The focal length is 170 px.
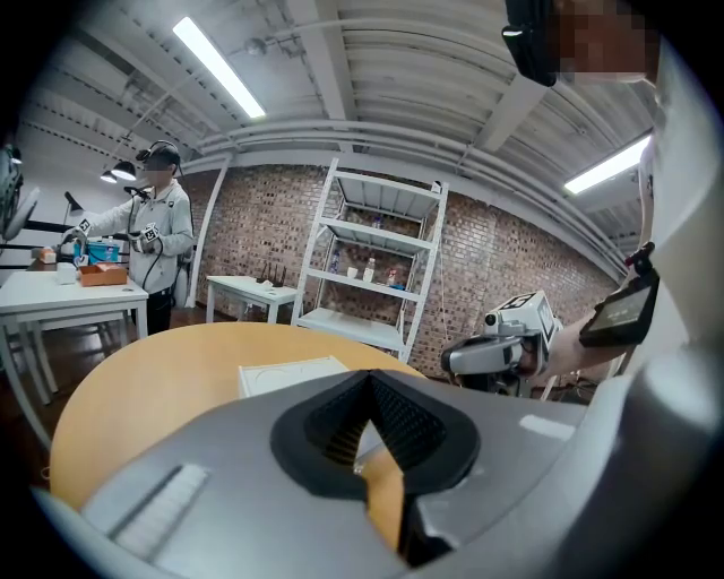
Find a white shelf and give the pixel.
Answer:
[378,267]

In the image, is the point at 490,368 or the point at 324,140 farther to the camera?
the point at 324,140

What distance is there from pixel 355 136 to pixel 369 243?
3.849 feet

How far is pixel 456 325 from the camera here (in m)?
1.752

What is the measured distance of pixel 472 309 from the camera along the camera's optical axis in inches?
68.19

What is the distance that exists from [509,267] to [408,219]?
4.451ft

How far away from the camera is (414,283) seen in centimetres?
174.7

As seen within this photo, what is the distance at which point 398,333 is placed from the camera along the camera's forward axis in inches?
62.37

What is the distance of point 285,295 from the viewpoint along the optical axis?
1.297m

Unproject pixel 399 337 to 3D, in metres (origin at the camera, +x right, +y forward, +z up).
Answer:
(0.320, 1.438, -0.412)

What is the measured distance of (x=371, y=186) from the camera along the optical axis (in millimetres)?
1288

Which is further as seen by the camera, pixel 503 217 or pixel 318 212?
pixel 503 217

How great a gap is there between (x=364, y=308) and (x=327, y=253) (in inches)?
27.13

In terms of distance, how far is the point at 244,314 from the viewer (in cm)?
169.5

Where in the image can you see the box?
(293, 373)

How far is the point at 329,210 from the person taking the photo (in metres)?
1.800

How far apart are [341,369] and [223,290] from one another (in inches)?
53.18

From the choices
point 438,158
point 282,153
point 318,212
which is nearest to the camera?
point 318,212

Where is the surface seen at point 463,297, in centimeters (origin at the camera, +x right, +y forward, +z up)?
(110.8, 173.2, -8.4)
